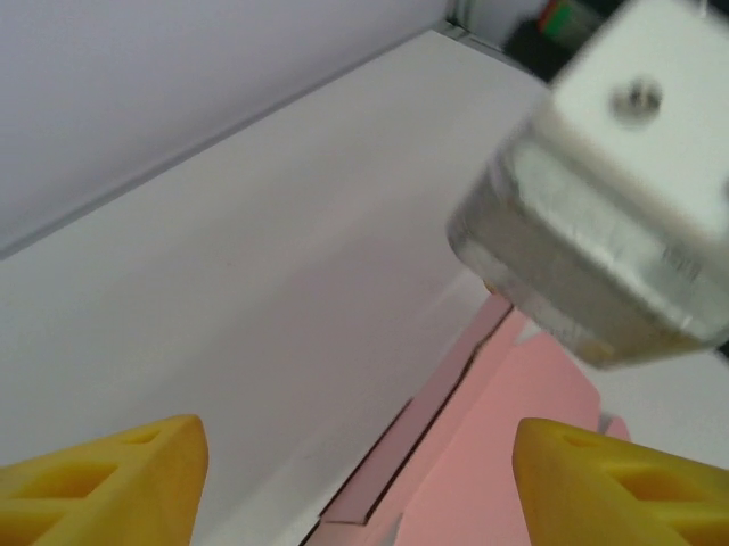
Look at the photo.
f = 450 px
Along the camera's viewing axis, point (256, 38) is 57.3 centimeters out.
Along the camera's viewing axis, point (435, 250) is 47.1 centimeters out.
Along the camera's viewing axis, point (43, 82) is 43.6 centimeters out.
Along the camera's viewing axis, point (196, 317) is 42.2 centimeters out.
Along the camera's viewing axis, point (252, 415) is 36.9 centimeters out.
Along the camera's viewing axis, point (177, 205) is 50.7 centimeters out.
